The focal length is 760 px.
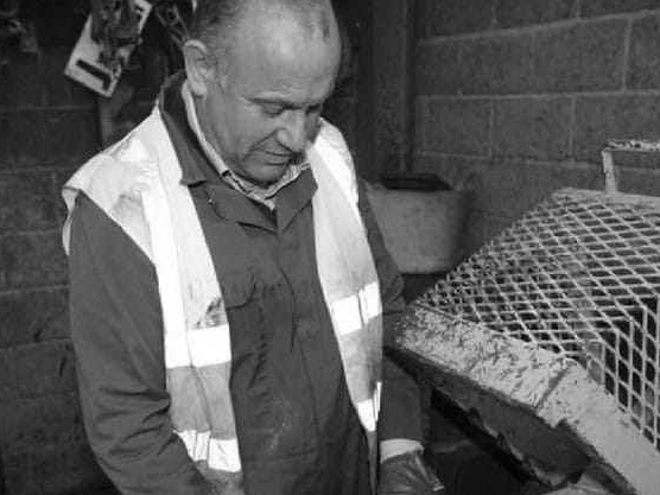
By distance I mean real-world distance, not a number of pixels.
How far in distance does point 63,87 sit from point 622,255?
2.30 metres

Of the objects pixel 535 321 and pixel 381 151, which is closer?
pixel 535 321

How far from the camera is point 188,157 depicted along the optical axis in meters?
1.25

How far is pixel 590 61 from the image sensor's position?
2325 millimetres

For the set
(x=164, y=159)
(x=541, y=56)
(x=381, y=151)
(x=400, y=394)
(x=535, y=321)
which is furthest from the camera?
(x=381, y=151)

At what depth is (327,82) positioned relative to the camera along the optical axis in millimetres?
1186

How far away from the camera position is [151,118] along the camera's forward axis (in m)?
1.35

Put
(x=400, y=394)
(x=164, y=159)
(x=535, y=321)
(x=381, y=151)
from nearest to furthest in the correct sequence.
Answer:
(x=535, y=321), (x=164, y=159), (x=400, y=394), (x=381, y=151)

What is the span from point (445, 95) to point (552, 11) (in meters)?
0.62

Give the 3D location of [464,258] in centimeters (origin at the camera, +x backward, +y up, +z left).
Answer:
(-274, -4, -48)

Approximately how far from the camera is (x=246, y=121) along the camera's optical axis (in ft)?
3.88

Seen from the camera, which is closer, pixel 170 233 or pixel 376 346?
pixel 170 233

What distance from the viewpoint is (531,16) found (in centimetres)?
255

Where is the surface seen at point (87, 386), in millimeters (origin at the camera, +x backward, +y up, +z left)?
(-1161, -216, 377)

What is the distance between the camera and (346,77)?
313 cm

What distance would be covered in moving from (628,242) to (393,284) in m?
0.53

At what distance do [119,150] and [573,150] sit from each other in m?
1.59

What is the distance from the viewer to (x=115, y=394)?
3.76 feet

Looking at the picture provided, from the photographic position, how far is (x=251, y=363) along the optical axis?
1277 mm

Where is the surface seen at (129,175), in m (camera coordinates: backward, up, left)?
(-1.21, 0.11, 0.32)

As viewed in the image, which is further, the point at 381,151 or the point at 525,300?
the point at 381,151

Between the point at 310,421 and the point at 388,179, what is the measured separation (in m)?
1.52

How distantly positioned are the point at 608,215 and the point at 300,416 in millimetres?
626
